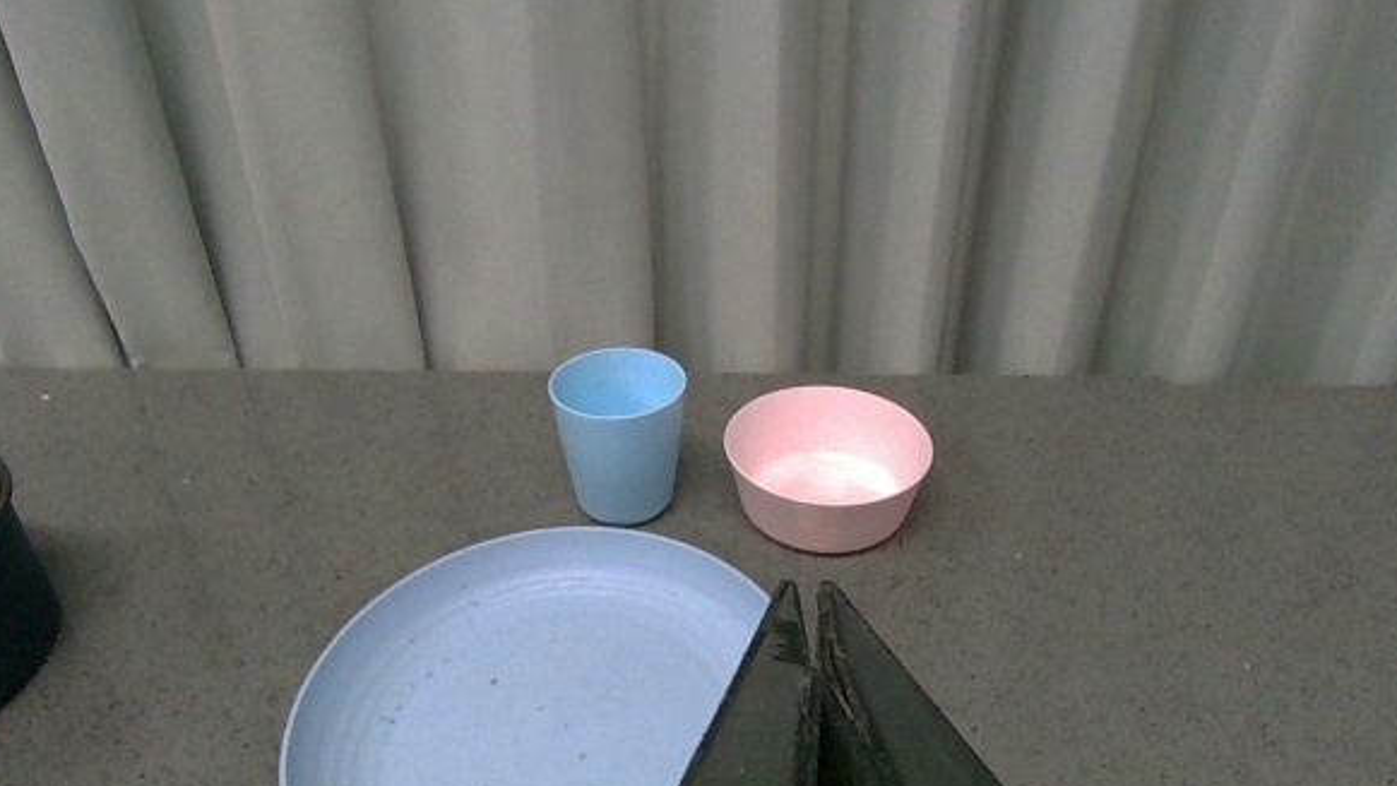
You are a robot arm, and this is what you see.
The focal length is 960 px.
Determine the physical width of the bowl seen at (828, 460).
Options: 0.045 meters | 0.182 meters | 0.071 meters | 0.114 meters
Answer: 0.114 meters
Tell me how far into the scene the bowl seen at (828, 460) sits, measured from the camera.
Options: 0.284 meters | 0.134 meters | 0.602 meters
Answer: 0.602 meters
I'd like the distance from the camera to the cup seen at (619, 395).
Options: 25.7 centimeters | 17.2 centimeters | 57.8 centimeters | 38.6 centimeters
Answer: 57.8 centimeters
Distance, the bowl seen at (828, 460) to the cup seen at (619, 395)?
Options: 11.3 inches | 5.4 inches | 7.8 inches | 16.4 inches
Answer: 5.4 inches
